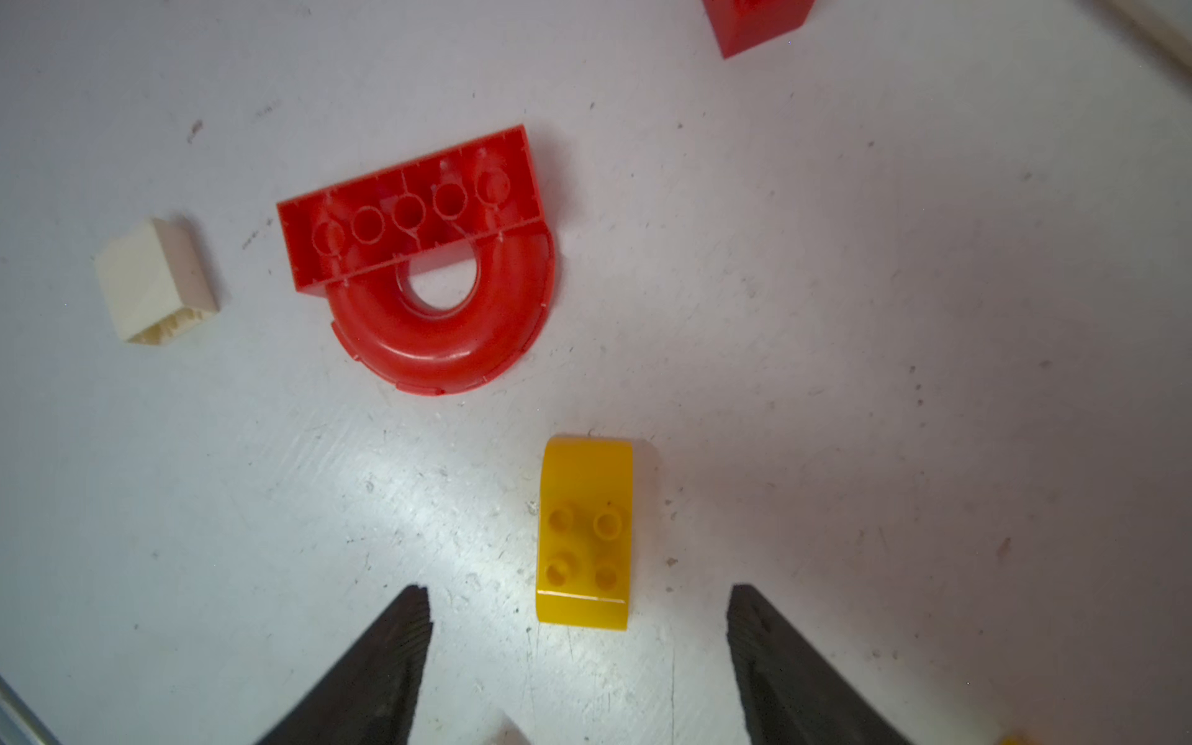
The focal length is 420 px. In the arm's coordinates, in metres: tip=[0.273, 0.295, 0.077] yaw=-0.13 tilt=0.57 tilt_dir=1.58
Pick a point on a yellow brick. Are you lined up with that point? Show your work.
Yellow brick: pixel (584, 536)
Spot straight below the gripper: (590, 546)
Offset right in the picture: about -0.002 m
Offset up in the picture: about 0.003 m
Picture right, in the arm's axes = (cos(yaw), sin(yaw)) = (cos(-0.13), sin(-0.13)) = (0.992, -0.130)
Picture up, in the arm's axes = (-sin(yaw), cos(yaw)) = (0.130, 0.992)
Move = offset right * picture right + offset up * picture up = -0.002 * (0.992, -0.130) + 0.003 * (0.130, 0.992) = (-0.002, 0.003) m
Goal = tip + move = (0.273, 0.295) + (-0.002, 0.003) = (0.271, 0.298) m
Length of the move = sqrt((-0.002)^2 + 0.003^2) = 0.004 m
Lined up (within 0.02 m)? 0.004 < 0.02, so yes
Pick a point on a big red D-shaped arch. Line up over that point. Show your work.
Big red D-shaped arch: pixel (419, 258)
Spot straight below the gripper: (590, 546)
Offset right in the picture: about -0.064 m
Offset up in the picture: about 0.096 m
Picture right, in the arm's axes = (cos(yaw), sin(yaw)) = (cos(-0.13), sin(-0.13)) = (0.992, -0.130)
Picture up, in the arm's axes = (-sin(yaw), cos(yaw)) = (0.130, 0.992)
Move = offset right * picture right + offset up * picture up = -0.064 * (0.992, -0.130) + 0.096 * (0.130, 0.992) = (-0.051, 0.104) m
Goal = tip + move = (0.273, 0.295) + (-0.051, 0.104) = (0.222, 0.399) m
Length of the move = sqrt((-0.051)^2 + 0.104^2) = 0.116 m
Lined up before moving (within 0.02 m)? 0.116 >= 0.02, so no
